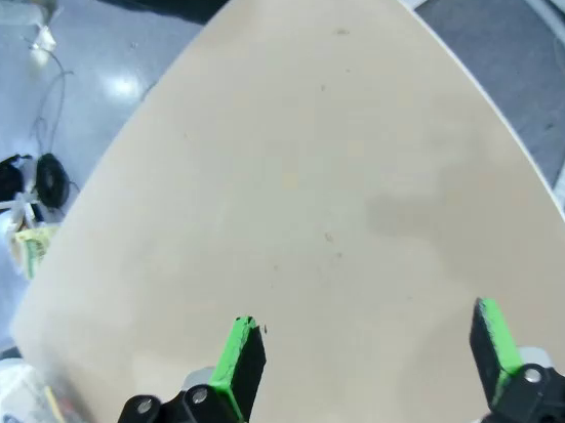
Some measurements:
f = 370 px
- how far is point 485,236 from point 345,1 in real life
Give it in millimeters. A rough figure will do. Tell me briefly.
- I'd say 313 mm.
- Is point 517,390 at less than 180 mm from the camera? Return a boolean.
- true
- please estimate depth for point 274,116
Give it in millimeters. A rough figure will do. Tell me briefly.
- That's 425 mm.
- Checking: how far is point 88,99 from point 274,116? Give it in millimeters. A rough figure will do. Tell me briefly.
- About 1642 mm apart.
